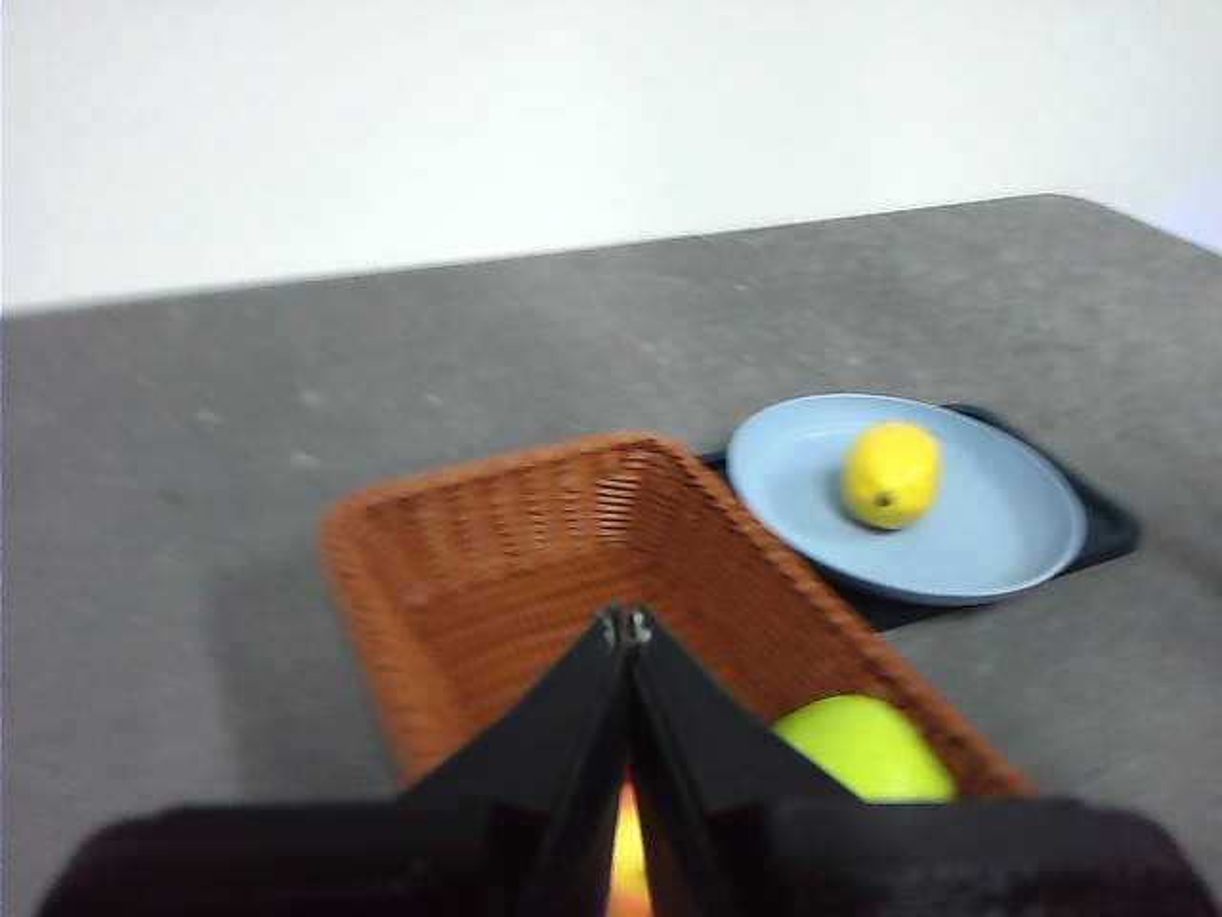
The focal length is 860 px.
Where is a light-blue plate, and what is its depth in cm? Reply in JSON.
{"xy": [995, 533], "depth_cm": 51.8}
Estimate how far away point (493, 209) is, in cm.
80.9
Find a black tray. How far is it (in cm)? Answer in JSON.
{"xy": [1098, 526], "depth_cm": 54.0}
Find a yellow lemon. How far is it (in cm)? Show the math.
Location: (894, 476)
Edge pixels: (891, 423), (891, 530)
Size in pixels = 530 - 423 = 107 px
Actual size ≈ 6.4 cm
Distance from the camera = focal length × actual size / size in pixels = 860 × 6.4 / 107 = 51.4 cm
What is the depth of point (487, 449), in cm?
57.3
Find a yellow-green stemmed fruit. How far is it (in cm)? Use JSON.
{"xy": [863, 747], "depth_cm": 30.1}
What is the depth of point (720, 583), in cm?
42.7
